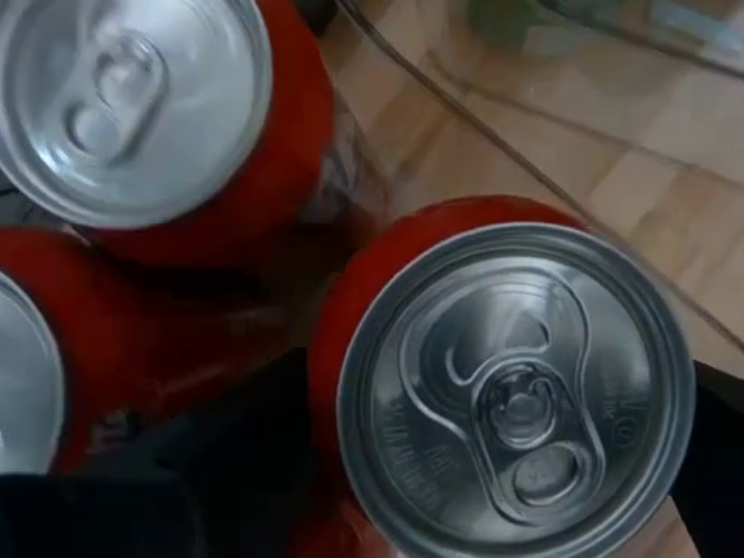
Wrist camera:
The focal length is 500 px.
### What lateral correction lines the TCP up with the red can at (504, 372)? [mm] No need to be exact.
2 mm right

